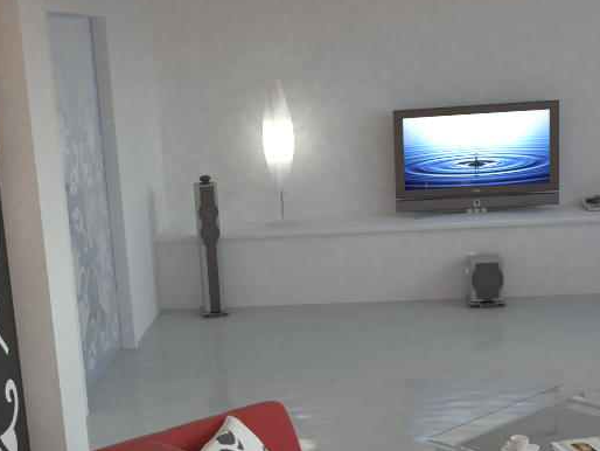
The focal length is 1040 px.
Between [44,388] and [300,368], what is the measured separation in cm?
229

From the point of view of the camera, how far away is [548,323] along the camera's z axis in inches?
313

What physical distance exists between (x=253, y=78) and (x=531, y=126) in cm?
240

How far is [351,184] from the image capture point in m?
9.33

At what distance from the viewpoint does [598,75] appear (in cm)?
906

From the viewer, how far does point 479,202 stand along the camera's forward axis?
29.7 ft

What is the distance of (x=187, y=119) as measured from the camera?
30.5ft

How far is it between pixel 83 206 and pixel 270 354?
1729 mm

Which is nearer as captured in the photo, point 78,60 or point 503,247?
point 78,60

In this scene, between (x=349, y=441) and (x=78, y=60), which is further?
(x=78, y=60)

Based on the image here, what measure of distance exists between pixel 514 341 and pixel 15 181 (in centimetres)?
395

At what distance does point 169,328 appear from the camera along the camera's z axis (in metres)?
8.34

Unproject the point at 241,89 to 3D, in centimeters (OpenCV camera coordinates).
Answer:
(-53, -120, 924)

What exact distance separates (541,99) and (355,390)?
3690 millimetres

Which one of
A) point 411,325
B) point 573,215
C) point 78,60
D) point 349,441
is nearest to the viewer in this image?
point 349,441

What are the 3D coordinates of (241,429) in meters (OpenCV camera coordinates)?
(-0.23, 0.81, 4.08)

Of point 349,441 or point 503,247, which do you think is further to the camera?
point 503,247

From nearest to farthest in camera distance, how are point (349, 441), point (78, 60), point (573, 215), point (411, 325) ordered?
1. point (349, 441)
2. point (78, 60)
3. point (411, 325)
4. point (573, 215)

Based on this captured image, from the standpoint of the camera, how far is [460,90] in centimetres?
914

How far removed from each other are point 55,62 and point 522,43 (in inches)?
169

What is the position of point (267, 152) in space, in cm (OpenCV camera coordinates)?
(-28, -63, 899)

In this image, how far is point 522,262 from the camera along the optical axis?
28.7ft

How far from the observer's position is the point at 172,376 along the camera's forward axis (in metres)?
7.07
